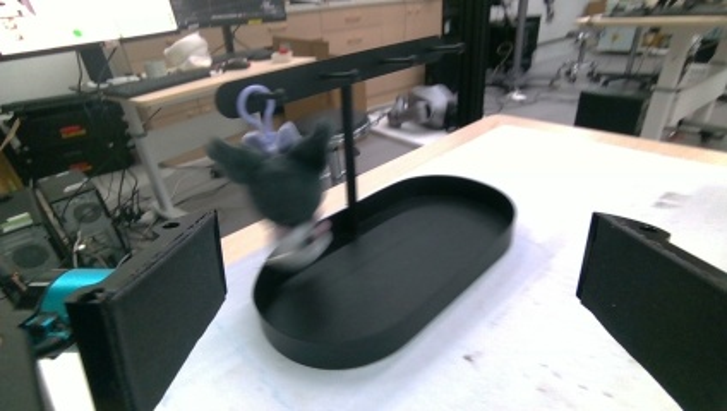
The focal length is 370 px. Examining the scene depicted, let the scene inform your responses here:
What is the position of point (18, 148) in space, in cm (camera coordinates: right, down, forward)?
(-189.1, -31.4, 202.1)

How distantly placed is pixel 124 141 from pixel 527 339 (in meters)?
2.655

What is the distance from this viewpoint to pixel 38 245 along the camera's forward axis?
112.6cm

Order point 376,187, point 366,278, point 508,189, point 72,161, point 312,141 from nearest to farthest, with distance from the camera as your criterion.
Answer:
point 312,141
point 366,278
point 508,189
point 376,187
point 72,161

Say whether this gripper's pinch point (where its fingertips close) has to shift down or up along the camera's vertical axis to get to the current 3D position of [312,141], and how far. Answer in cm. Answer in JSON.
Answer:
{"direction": "up", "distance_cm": 5.7}

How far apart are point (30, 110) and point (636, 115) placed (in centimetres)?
318.1

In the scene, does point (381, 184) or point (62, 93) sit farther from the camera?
point (62, 93)

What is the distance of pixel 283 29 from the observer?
2364 mm

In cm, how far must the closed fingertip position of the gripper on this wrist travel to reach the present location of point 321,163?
19.4

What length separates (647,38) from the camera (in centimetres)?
379.8

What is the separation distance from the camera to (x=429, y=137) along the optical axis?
2375 millimetres

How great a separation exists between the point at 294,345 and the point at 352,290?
0.295 feet

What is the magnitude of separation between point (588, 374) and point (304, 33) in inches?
102.72

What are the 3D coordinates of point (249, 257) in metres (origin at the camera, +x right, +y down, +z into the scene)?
(-0.123, 0.056, 0.399)

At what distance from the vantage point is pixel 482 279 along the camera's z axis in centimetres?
34.3

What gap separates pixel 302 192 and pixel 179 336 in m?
0.224

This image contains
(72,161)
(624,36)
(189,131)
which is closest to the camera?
(189,131)

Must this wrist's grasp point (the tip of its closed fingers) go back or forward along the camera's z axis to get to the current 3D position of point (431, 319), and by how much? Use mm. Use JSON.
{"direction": "forward", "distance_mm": 187}

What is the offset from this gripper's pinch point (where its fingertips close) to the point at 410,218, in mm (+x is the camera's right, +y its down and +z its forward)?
(46, 8, 329)

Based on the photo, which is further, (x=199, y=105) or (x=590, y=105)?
(x=199, y=105)

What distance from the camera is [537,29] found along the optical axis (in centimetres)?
375.2

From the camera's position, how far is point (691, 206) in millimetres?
424

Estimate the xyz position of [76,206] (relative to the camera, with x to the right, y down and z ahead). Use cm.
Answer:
(-102.7, 0.3, 131.9)

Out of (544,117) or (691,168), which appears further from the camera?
(544,117)

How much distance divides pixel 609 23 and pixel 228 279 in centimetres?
202.3

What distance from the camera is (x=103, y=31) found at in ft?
4.270

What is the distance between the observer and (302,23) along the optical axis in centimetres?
243.3
